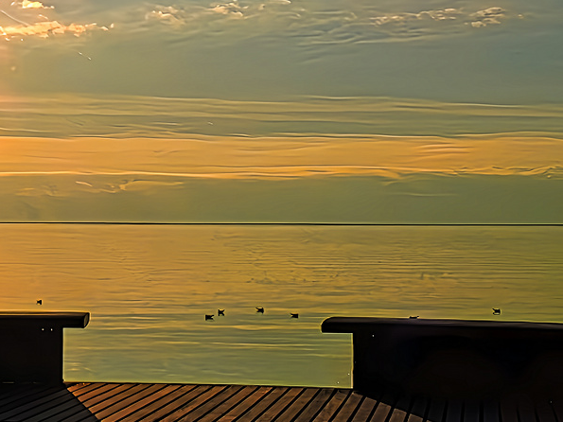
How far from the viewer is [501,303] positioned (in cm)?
5068

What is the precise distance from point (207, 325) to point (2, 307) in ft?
27.4

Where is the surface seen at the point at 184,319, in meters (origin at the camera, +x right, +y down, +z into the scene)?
(-3.38, 3.76, 41.55)

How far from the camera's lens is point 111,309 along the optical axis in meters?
45.2

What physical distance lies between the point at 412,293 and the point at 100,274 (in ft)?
71.9

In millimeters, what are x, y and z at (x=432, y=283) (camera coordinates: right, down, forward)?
(7736, 3732, 63853)

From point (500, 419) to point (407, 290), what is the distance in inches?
1959

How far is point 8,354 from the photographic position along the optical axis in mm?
9677

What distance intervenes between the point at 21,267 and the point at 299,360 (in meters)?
50.0

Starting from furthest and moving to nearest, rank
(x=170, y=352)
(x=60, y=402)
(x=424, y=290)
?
(x=424, y=290) → (x=170, y=352) → (x=60, y=402)

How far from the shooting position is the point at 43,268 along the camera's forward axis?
2996 inches

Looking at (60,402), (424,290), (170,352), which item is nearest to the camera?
(60,402)

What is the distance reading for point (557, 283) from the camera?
65.0 meters

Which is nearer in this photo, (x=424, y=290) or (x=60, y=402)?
(x=60, y=402)

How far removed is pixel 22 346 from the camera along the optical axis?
968cm

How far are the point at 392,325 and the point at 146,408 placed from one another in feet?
7.05

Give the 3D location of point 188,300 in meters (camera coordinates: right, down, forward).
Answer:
(-3.92, 3.78, 50.57)

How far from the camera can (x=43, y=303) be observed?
46234 mm

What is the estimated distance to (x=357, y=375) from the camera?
9789 mm

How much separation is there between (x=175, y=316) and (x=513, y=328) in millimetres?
33965

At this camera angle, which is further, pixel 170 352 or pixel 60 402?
pixel 170 352

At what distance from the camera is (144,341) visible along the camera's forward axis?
34.0 metres
